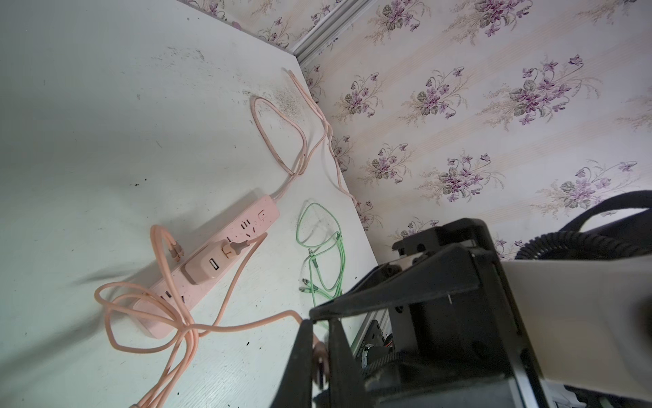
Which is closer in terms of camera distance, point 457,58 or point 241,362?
point 241,362

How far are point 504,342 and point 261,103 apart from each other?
20.51 inches

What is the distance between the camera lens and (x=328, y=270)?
0.512 metres

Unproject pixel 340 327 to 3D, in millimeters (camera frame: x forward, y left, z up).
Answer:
(86, -7, -45)

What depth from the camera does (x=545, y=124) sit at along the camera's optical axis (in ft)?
1.732

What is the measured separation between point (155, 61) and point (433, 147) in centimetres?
64.3

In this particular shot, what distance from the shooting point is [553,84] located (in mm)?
508

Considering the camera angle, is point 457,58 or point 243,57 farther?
point 457,58

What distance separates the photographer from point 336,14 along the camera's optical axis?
661 mm

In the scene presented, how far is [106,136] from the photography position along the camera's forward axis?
26.1 centimetres

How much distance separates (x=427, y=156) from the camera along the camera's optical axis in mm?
661

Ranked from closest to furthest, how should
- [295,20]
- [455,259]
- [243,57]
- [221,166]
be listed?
[455,259] < [221,166] < [243,57] < [295,20]

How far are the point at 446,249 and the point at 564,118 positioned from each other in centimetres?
65.1

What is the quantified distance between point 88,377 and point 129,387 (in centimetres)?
3.5

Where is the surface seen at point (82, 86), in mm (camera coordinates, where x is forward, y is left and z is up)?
(257, 270, 121)

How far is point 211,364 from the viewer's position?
10.87 inches

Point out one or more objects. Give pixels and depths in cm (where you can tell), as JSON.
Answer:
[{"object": "pink adapter", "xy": [203, 270], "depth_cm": 23.5}, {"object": "pink cable", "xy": [187, 332]}, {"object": "pink power strip", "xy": [247, 226], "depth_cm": 34.3}]

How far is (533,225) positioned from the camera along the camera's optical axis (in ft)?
1.902
